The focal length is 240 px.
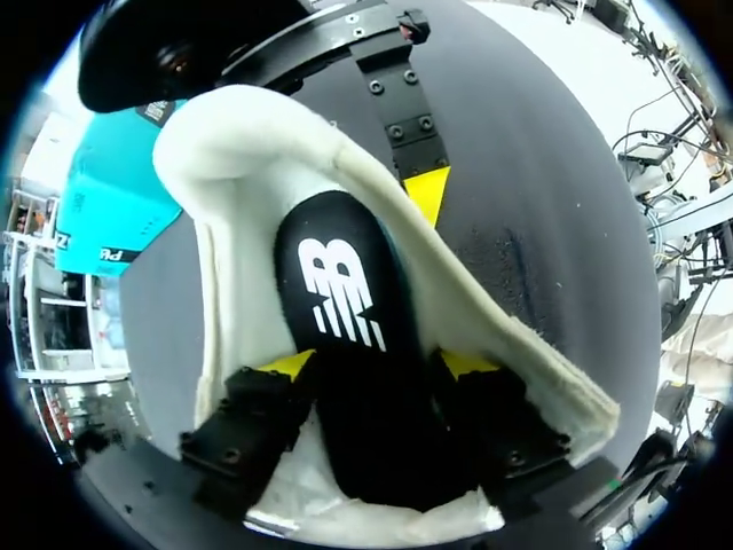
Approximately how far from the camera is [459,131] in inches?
5.41

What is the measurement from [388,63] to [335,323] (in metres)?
0.117

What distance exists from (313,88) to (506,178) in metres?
0.183

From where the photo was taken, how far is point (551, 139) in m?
0.121

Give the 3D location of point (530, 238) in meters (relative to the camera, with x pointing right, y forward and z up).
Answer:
(0.095, 0.121, 0.019)

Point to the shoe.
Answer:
(229, 159)

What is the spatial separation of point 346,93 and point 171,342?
0.300 m

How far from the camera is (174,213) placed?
19.1cm

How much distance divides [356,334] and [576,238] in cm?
14.8

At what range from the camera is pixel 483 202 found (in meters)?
0.130

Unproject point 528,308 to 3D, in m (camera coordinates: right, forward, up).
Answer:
(0.091, 0.117, -0.022)

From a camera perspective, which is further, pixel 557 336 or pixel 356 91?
pixel 356 91

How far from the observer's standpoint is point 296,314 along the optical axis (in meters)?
0.115

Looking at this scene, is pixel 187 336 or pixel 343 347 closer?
pixel 343 347

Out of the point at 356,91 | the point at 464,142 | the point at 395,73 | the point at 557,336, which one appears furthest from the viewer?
the point at 356,91

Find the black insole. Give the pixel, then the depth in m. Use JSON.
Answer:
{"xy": [344, 287], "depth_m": 0.111}

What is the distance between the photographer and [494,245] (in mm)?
126

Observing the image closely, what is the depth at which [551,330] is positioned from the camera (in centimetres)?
11.2

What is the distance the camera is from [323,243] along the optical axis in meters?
0.112
